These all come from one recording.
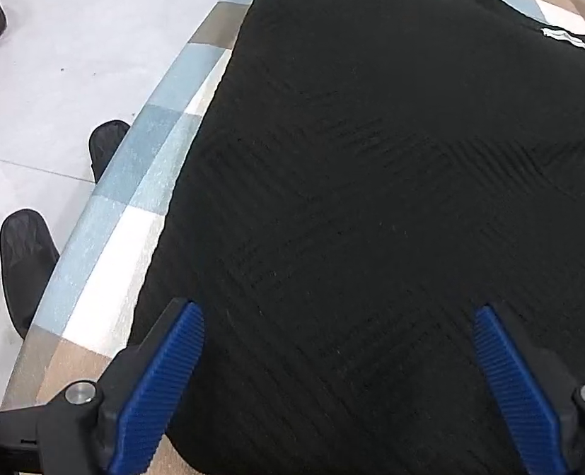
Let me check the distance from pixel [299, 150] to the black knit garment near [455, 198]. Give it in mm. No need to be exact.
Roughly 70mm.
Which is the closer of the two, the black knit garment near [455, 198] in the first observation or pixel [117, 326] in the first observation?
It's pixel [117, 326] in the first observation.
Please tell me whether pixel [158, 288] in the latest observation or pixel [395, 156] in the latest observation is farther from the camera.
I'd go with pixel [395, 156] in the latest observation.
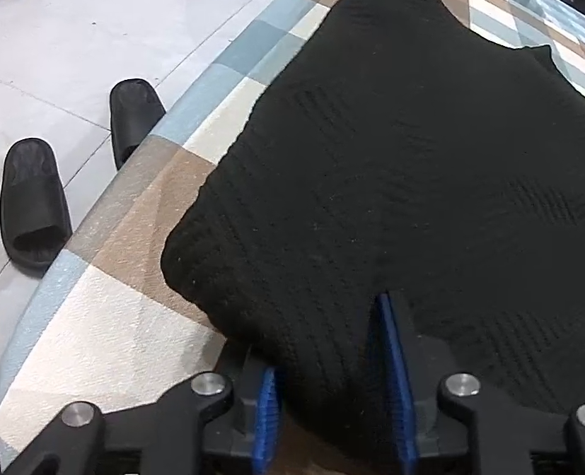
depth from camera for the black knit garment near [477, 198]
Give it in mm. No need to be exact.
Close to 169mm.
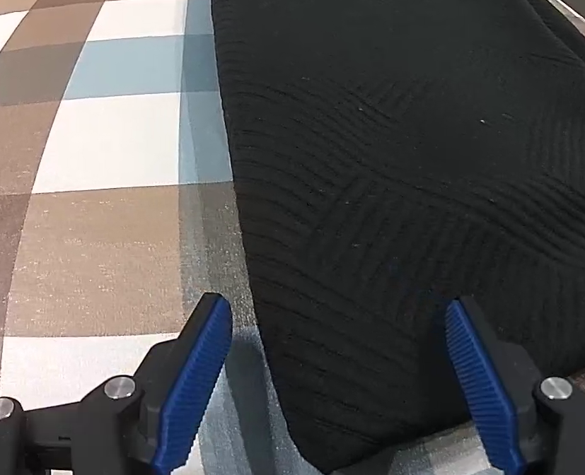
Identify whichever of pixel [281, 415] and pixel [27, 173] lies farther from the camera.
pixel [27, 173]
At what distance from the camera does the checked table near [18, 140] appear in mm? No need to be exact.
Maybe 172mm.
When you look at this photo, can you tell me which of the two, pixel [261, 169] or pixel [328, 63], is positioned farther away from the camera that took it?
Pixel [328, 63] is more distant.
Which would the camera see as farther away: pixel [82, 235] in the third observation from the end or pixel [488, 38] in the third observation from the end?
Pixel [488, 38] in the third observation from the end, it's more distant.
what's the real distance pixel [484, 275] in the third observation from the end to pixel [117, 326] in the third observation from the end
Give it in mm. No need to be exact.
Straight line: 144mm.
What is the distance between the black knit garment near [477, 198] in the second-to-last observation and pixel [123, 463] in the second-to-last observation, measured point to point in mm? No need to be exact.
The distance is about 158mm.
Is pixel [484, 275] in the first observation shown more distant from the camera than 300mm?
no
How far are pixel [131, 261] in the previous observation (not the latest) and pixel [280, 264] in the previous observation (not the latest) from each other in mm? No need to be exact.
Straight line: 59mm.
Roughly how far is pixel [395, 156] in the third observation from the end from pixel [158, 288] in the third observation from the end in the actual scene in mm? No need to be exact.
Roughly 113mm in a straight line.
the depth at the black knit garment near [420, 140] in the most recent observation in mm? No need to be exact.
It's roughly 165mm from the lens.
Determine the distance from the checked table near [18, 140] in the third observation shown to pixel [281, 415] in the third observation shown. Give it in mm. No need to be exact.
Estimated: 165mm.
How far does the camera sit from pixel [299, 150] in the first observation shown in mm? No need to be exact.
It's 179mm away.
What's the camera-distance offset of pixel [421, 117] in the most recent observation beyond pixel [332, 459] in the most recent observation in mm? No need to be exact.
Pixel [421, 117] in the most recent observation sits 71mm further back.
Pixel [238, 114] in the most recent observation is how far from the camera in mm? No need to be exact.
Close to 161mm.
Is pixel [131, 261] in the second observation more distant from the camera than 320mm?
no
